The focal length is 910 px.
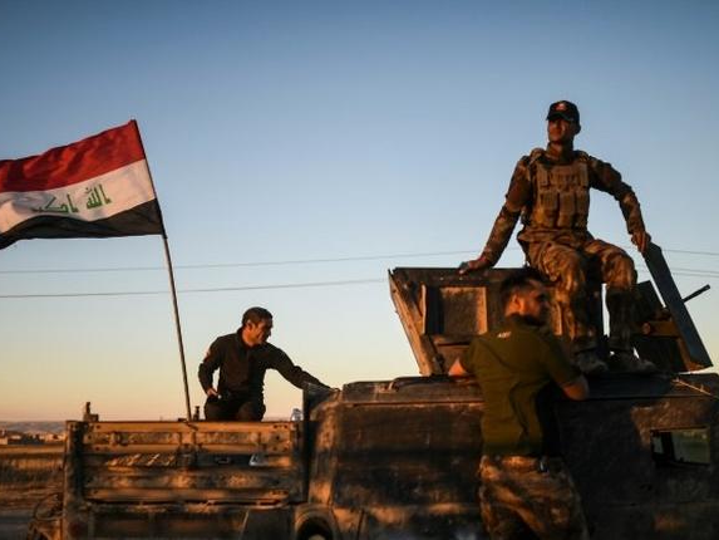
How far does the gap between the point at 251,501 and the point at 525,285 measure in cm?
206

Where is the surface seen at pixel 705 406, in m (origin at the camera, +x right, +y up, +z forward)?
(2.19, -0.86, 5.72)

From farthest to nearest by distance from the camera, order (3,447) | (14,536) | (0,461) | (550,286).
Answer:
(3,447) > (0,461) > (14,536) > (550,286)

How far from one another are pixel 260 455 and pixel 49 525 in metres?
1.45

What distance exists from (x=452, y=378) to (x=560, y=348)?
868 millimetres

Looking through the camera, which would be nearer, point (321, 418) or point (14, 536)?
point (321, 418)

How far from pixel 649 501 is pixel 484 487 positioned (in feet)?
3.73

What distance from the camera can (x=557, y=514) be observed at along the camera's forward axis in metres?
4.87

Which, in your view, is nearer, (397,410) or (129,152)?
(397,410)

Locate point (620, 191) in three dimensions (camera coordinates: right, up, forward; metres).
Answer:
(2.21, 0.66, 7.65)

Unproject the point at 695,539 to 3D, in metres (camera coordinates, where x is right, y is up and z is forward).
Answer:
(2.02, -1.62, 5.43)

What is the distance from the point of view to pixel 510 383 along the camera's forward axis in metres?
5.02

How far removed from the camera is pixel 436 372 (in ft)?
21.8

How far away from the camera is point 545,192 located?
24.3 feet

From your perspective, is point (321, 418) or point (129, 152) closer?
point (321, 418)

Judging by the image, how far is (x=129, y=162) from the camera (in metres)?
9.38

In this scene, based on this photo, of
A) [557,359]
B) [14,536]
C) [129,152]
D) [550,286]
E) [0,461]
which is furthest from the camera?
[0,461]

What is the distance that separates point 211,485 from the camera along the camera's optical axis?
5456mm

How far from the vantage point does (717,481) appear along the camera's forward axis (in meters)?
5.62

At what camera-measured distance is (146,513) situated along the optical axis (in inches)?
215

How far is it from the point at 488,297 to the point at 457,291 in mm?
243

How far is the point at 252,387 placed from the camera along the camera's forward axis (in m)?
8.03

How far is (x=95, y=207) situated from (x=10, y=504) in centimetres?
1881
